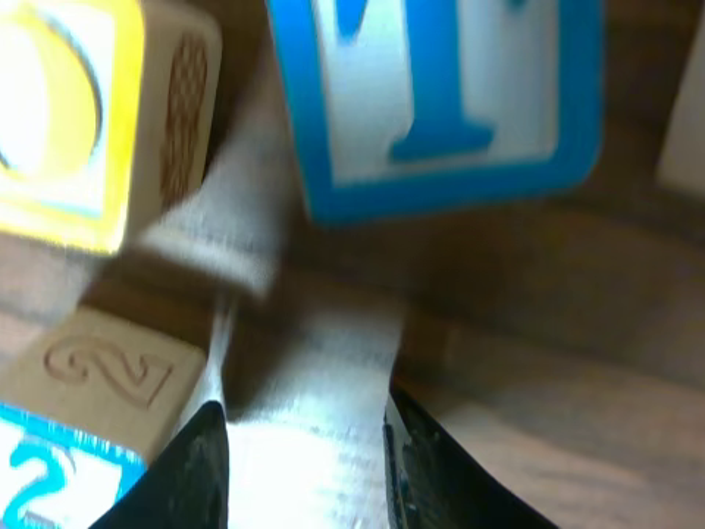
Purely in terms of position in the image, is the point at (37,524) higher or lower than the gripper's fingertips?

lower

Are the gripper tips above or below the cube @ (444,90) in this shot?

below

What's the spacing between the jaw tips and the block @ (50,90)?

approximately 7.4 cm

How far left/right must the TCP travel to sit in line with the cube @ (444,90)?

1.5 cm to the right

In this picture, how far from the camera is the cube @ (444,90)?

approximately 4.7 cm

